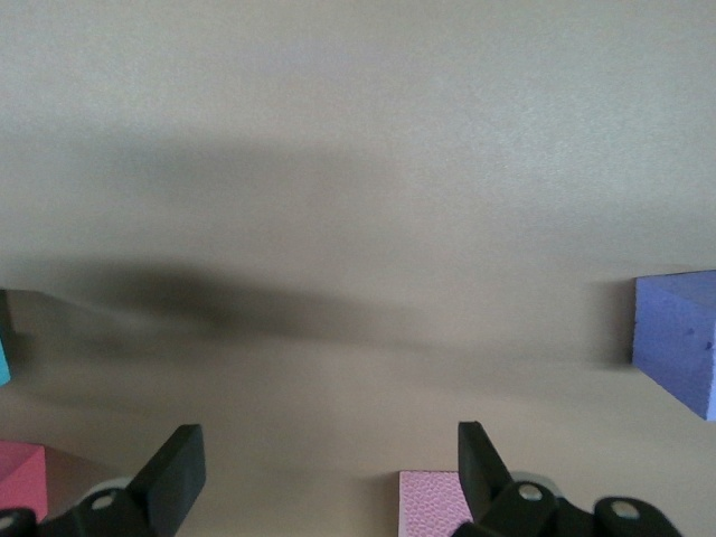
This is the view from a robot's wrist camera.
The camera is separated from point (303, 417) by 289 mm.
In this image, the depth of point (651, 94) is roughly 230 mm.
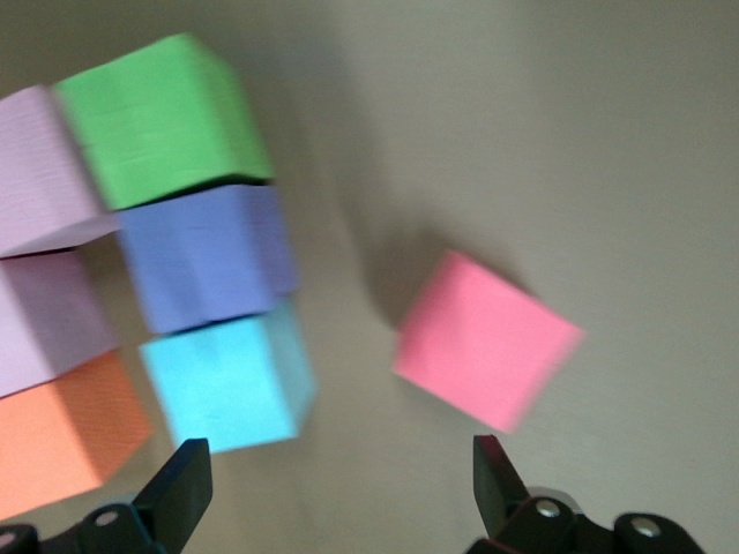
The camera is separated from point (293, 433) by 215 mm.
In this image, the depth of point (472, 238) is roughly 253 mm.
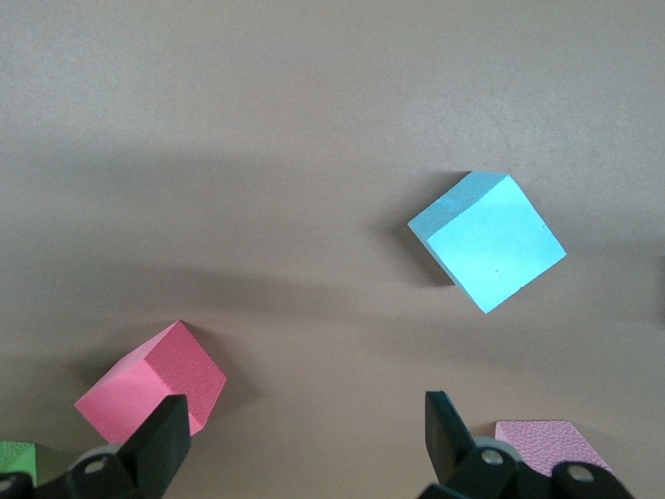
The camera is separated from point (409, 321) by 305 mm.
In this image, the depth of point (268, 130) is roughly 271 mm.
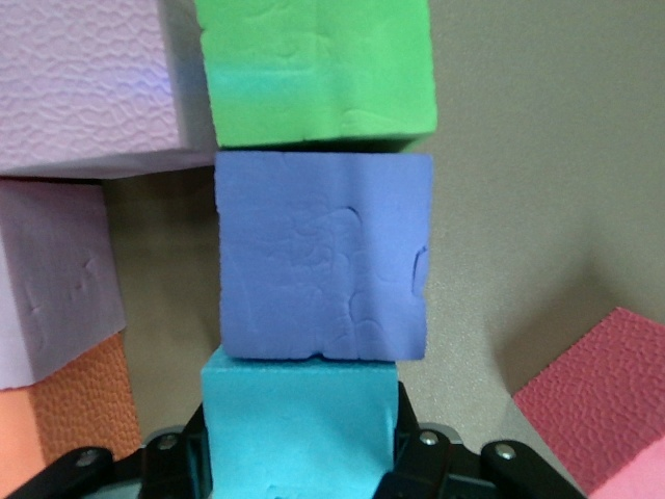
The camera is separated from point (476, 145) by 162 mm.
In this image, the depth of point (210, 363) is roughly 120 mm.
